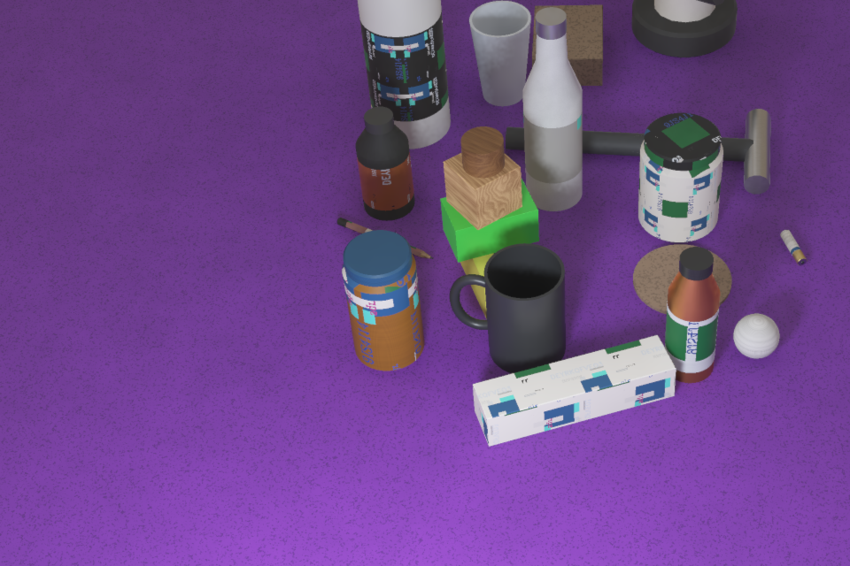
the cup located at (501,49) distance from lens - 1.7 metres
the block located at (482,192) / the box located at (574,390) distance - 0.2 metres
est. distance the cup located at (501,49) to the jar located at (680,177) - 0.3 metres
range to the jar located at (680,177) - 1.5 metres
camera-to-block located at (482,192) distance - 1.4 metres
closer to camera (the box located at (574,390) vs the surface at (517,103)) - the box located at (574,390)
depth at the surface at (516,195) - 1.5 metres
